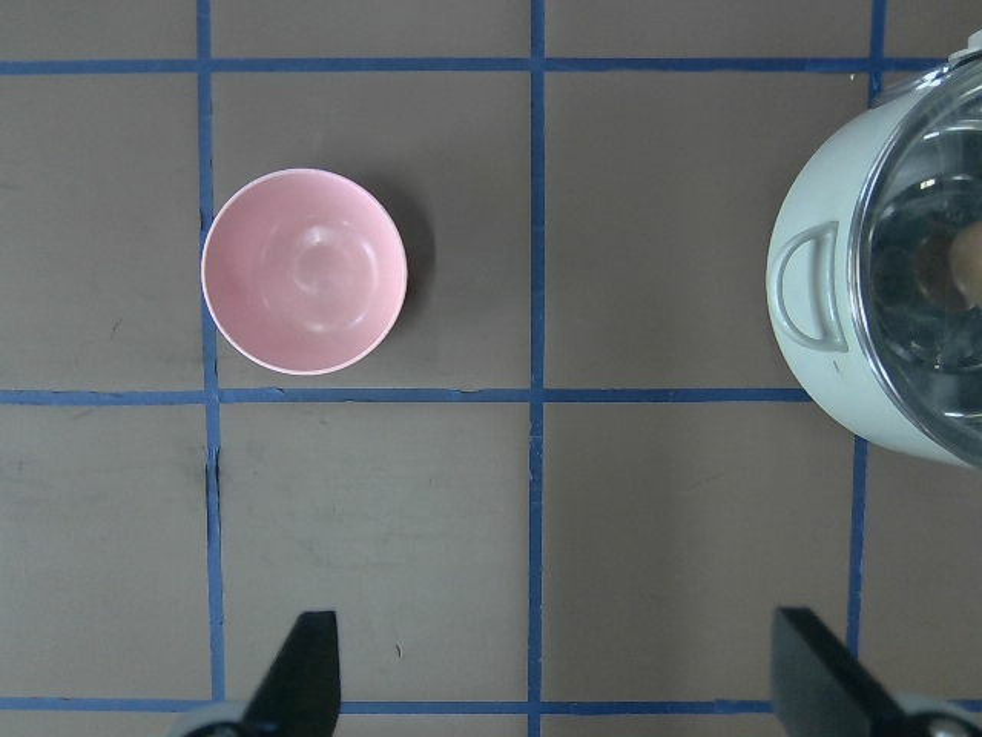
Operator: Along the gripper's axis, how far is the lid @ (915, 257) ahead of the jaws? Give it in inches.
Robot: Around 12.8 in to go.
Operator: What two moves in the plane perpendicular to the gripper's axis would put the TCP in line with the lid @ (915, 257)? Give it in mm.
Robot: Move the gripper 269 mm to the right and 100 mm up.
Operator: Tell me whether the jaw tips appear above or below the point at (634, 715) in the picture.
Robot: In the picture, the jaw tips are above the point at (634, 715).
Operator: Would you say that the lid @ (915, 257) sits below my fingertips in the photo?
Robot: No.
